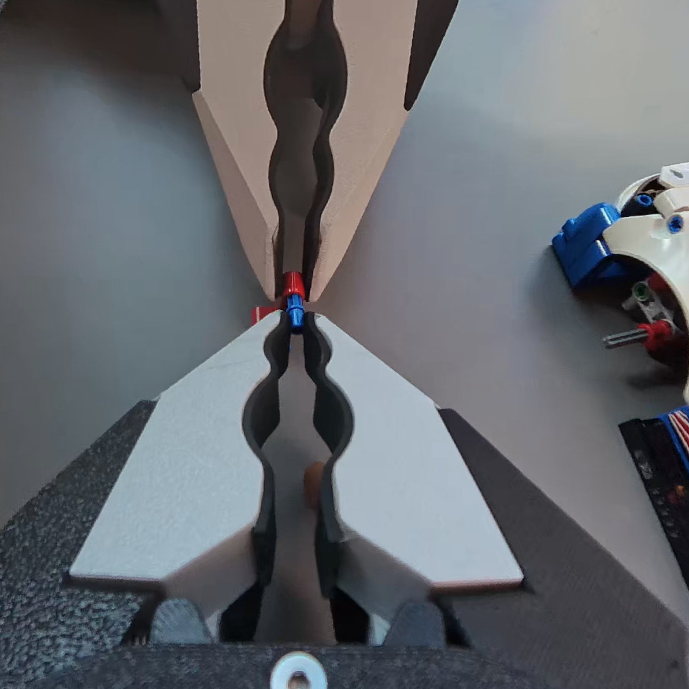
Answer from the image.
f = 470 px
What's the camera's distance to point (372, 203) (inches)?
8.2 inches
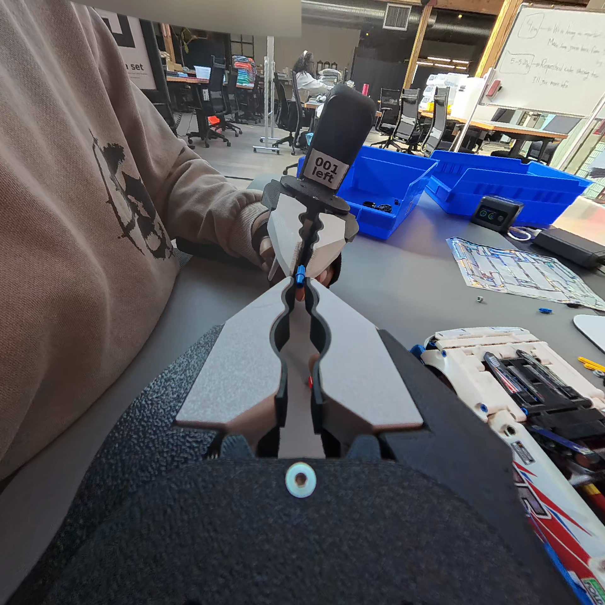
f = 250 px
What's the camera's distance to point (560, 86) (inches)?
83.2 inches
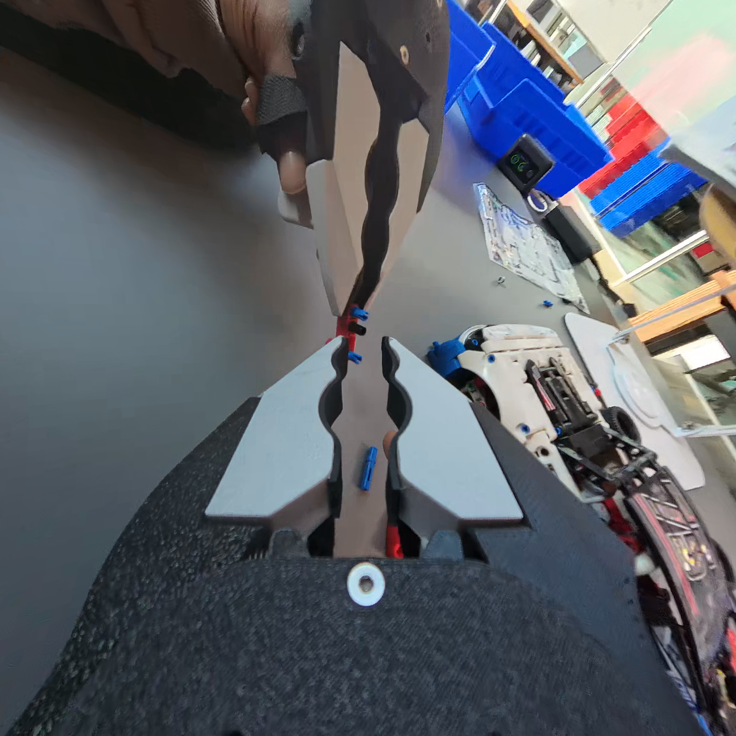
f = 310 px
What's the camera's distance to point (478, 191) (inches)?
17.5 inches
